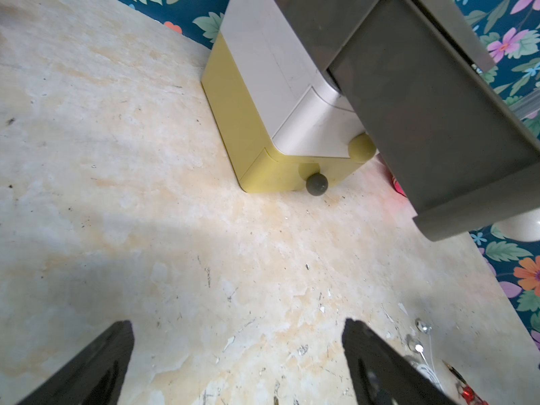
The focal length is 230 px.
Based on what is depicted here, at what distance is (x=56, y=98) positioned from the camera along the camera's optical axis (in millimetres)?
199

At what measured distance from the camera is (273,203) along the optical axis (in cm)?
30.5

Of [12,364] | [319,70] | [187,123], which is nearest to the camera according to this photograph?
[12,364]

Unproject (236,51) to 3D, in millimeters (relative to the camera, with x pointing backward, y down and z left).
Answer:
(-261, -164, 41)

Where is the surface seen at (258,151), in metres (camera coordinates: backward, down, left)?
(-0.247, -0.052, 0.015)

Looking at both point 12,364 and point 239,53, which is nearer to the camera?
point 12,364

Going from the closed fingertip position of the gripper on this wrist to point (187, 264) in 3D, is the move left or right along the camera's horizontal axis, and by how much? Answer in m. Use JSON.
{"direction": "left", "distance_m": 0.064}

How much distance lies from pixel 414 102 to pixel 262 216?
18.0cm

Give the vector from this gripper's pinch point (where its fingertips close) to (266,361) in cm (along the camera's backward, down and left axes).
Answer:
(-10.7, 8.2, -0.7)

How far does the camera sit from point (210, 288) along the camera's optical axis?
0.202 metres

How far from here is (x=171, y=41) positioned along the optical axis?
351 mm

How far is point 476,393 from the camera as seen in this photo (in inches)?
14.11

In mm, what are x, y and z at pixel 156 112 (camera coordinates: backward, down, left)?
(-262, -103, 140)

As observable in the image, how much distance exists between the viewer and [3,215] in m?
0.138

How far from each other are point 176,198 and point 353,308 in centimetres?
24.8

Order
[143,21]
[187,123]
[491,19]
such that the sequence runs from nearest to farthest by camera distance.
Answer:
1. [187,123]
2. [143,21]
3. [491,19]

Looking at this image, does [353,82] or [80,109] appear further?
[80,109]

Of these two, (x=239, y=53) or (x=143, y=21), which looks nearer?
(x=239, y=53)

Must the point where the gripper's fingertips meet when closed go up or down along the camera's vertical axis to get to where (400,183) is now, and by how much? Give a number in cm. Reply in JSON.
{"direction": "up", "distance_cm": 6.3}

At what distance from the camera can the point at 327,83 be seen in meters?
0.186

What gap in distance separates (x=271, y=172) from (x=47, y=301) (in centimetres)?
21.5

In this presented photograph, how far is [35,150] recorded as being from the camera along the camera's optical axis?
0.552 ft

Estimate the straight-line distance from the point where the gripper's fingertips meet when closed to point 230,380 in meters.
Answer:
0.118

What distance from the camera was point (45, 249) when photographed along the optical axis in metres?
0.144

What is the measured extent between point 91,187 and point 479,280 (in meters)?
0.762

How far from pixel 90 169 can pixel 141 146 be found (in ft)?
0.184

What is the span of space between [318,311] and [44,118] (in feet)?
1.084
